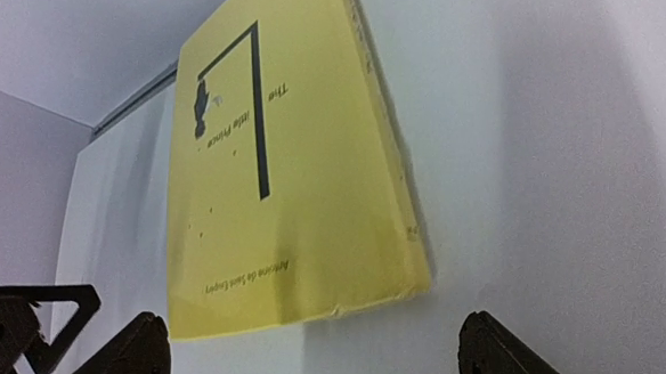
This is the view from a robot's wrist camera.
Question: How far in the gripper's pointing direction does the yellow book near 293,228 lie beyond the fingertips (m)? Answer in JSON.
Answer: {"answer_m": 0.054}

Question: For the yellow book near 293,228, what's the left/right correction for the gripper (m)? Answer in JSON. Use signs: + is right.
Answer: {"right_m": -0.013}

